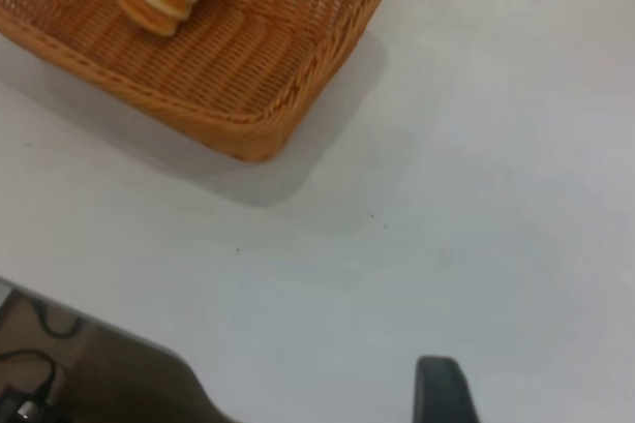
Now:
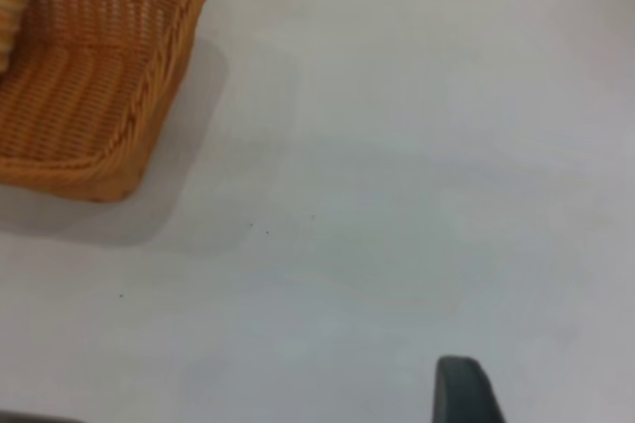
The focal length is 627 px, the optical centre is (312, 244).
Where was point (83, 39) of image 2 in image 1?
[260, 7]
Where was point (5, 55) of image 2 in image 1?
[189, 5]
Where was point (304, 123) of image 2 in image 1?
[447, 132]
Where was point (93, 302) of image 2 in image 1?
[212, 249]
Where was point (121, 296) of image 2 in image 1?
[238, 250]
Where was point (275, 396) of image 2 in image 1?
[357, 383]
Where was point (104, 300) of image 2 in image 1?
[222, 250]
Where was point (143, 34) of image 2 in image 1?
[317, 14]
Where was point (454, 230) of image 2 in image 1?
[575, 273]
